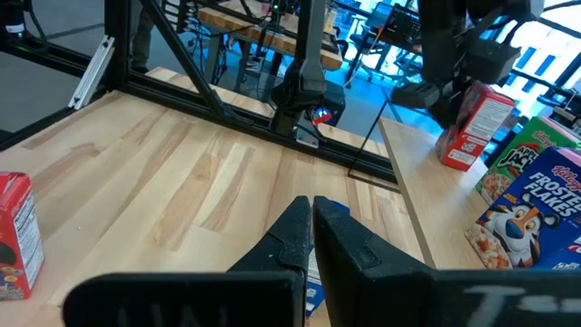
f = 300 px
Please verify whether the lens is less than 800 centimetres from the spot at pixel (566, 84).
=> Yes
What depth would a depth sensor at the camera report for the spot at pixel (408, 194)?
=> 35.5 centimetres
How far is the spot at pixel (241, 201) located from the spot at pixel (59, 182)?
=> 24.6 centimetres
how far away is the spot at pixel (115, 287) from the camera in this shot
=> 3.5 centimetres
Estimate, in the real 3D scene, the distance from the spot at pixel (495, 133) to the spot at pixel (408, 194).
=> 18.3 centimetres
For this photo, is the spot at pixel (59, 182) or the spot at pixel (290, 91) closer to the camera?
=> The spot at pixel (59, 182)
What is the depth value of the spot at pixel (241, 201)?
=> 46.8 centimetres
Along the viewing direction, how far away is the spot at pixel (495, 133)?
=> 41.9 centimetres
